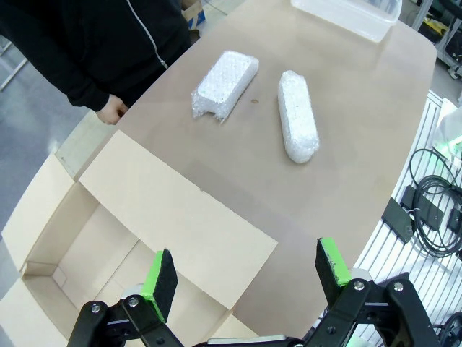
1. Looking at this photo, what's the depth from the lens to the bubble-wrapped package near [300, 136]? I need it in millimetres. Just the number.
442
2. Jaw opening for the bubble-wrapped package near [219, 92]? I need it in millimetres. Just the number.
86
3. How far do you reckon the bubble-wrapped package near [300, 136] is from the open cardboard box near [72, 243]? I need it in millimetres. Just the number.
520
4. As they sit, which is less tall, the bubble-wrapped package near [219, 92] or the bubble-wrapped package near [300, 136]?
bubble-wrapped package near [219, 92]
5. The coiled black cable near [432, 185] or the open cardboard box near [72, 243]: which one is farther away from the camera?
coiled black cable
